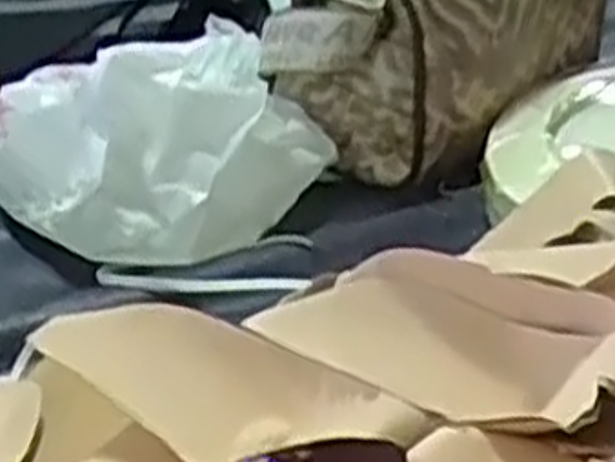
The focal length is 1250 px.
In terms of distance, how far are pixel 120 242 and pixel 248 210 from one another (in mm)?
72

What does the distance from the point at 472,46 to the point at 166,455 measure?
353 millimetres

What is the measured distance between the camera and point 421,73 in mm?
682

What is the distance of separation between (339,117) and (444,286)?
0.253 metres

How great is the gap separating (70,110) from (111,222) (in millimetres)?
64

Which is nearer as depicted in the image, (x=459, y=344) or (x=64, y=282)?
(x=459, y=344)

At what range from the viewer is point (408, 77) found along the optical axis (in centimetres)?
68.5

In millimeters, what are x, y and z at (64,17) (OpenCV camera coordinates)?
(-158, -140, 845)

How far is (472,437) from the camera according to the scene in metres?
0.405

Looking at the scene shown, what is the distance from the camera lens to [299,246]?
2.100ft

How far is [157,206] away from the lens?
2.127 ft

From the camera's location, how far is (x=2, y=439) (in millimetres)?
518

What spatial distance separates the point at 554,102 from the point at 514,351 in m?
0.279

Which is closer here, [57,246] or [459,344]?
[459,344]

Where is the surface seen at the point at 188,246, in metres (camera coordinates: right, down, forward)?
(-0.060, 0.008, 0.640)

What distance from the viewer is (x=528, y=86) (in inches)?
29.52

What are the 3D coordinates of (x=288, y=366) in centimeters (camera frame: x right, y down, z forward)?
(-0.7, 5.1, 47.3)

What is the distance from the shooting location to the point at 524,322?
1.554 ft

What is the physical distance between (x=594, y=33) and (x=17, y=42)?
0.377 m

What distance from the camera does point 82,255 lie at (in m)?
0.657

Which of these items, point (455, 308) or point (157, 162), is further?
point (157, 162)
